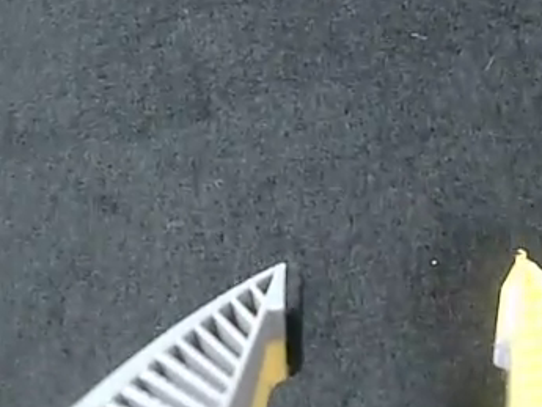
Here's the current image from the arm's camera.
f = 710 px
pixel (x=165, y=7) camera distance (inches)	8.1
distance between pixel (x=165, y=7) and pixel (x=82, y=65) (inches)	1.2
Euclidean pixel (x=296, y=159)–pixel (x=322, y=288) (inches)	1.3
pixel (x=296, y=159) camera range (inches)	6.8
pixel (x=58, y=90) depth value (inches)	8.4
viewer distance to pixel (x=322, y=288) (inches)	6.3
